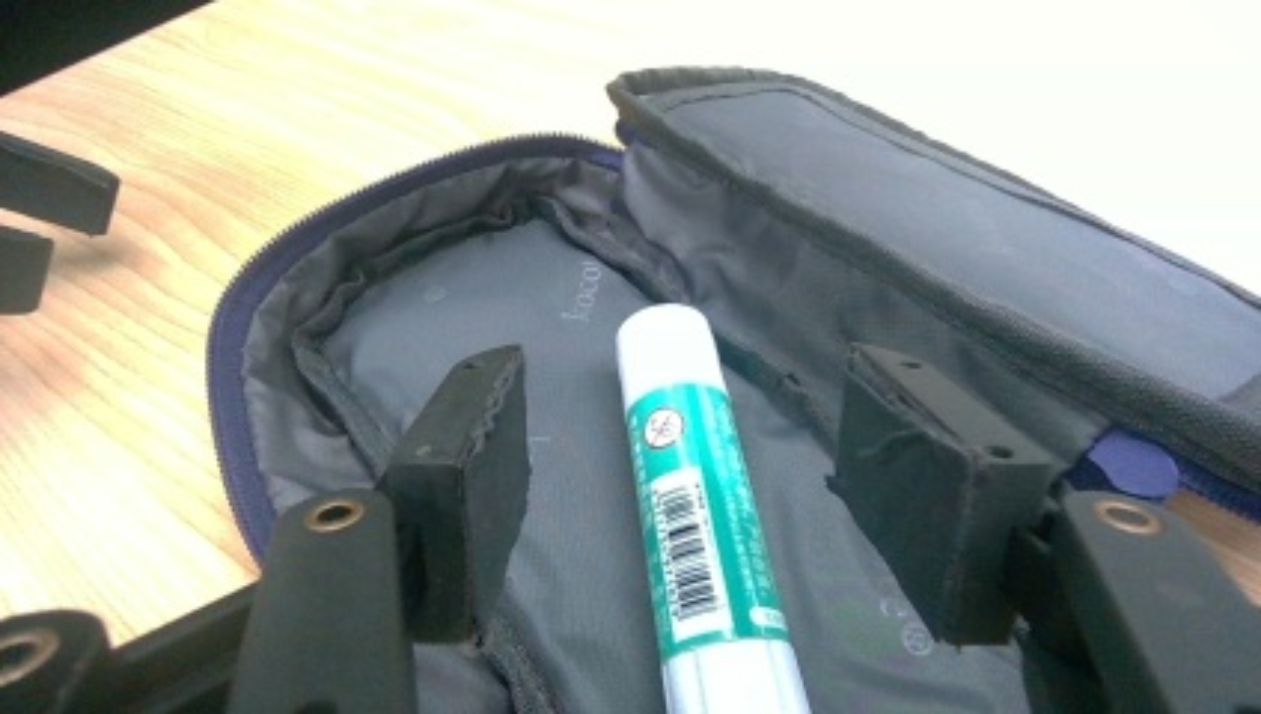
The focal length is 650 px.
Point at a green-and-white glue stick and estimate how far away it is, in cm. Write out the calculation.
Location: (700, 504)
Edges: (645, 532), (754, 503)
Size in the image = √((754 - 645)² + (532 - 503)²) = 113 px
True size ≈ 2.3 cm
Depth = focal length · true size / size in the image = 650 · 2.3 / 113 = 13.2 cm
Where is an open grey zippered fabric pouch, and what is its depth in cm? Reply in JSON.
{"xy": [953, 236], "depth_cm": 16.4}
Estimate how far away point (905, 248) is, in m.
0.154
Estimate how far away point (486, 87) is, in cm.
30.3
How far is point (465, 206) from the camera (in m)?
0.210
